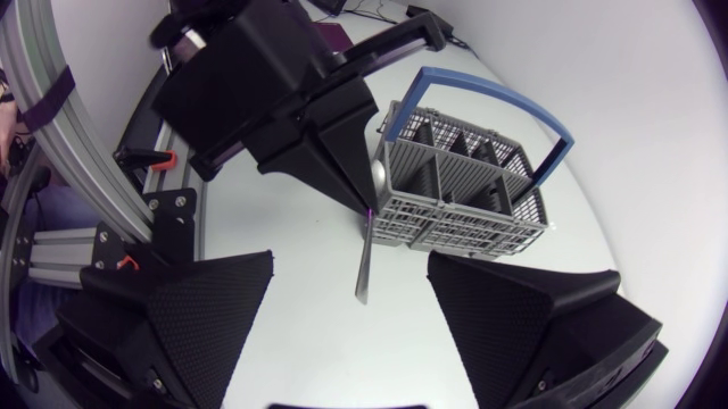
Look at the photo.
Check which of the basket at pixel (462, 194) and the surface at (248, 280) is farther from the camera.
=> The basket at pixel (462, 194).
